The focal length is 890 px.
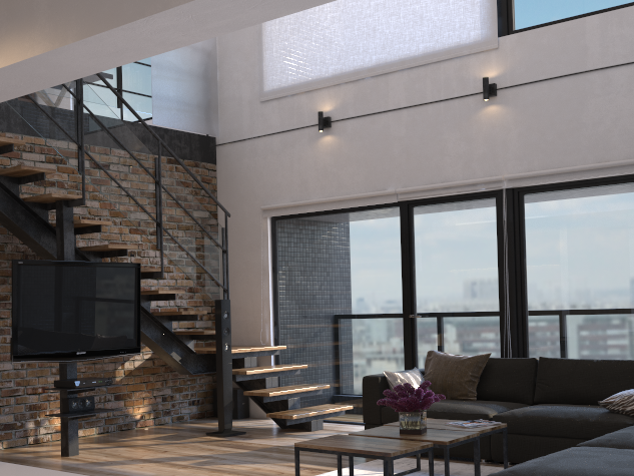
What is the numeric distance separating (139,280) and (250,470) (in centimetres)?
203

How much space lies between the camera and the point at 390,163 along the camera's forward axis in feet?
26.7

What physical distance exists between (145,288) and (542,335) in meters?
3.74

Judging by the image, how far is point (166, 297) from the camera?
7.74 meters

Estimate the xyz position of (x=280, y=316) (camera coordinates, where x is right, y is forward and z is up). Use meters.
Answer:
(-0.36, 8.92, -0.79)

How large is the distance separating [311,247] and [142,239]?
1.65 meters

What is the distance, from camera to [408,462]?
6.16 meters

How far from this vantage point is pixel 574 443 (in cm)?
568

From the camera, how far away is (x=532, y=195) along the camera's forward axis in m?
7.36

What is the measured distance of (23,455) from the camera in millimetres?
6865

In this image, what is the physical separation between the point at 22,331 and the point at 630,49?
4.97 m

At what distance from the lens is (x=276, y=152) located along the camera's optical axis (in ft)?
29.4

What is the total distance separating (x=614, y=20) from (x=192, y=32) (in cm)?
439

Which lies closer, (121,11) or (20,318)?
(121,11)

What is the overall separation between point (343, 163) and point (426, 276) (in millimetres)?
1366

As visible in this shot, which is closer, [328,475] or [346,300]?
[328,475]

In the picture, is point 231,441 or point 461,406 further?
point 231,441

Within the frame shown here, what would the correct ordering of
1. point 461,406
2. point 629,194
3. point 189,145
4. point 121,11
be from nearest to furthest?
point 121,11 → point 461,406 → point 629,194 → point 189,145

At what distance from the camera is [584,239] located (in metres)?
7.07

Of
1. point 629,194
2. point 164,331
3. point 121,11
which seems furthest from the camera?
point 164,331

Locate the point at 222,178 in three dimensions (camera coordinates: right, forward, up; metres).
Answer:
(-1.00, 9.41, 0.62)

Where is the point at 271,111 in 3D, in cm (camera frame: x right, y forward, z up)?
(-46, 903, 127)

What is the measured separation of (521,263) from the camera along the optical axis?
7364 mm
